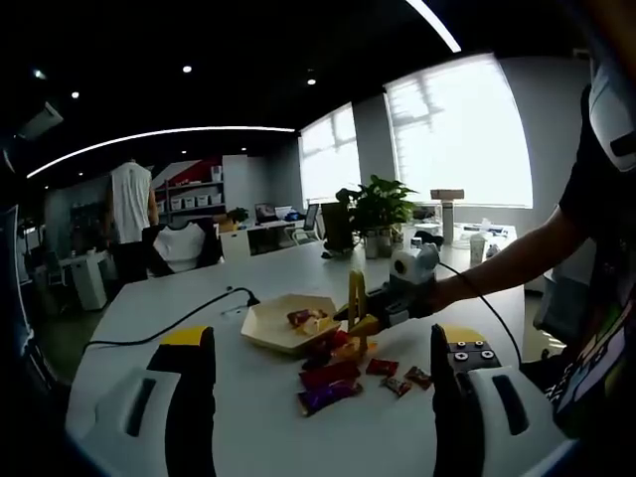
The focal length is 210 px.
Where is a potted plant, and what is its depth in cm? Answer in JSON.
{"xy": [379, 208], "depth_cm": 87.2}
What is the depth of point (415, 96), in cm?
200.2
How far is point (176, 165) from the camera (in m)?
3.91
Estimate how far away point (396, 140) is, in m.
2.41
